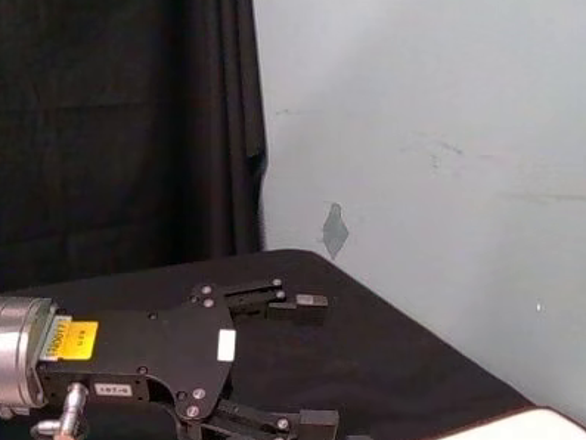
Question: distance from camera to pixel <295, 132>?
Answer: about 789 mm

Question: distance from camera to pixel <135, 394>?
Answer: about 274 mm

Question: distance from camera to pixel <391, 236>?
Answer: about 623 mm

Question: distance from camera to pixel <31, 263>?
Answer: about 799 mm

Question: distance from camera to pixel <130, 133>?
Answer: about 835 mm

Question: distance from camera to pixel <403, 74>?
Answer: about 576 mm

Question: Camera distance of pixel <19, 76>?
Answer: about 744 mm

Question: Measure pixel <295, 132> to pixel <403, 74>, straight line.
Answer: about 238 mm

